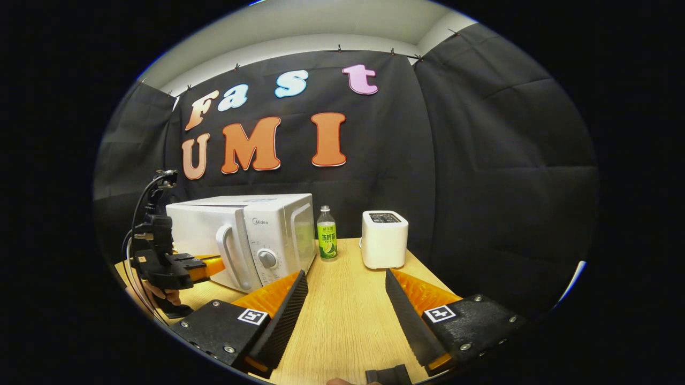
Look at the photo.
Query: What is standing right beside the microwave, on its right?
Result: A bottle with a green label is standing next to the microwave.
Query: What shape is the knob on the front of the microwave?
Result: Round
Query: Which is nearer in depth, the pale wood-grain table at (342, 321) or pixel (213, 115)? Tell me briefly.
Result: The closer one is the pale wood-grain table at (342, 321).
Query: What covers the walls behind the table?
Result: Black fabric curtains
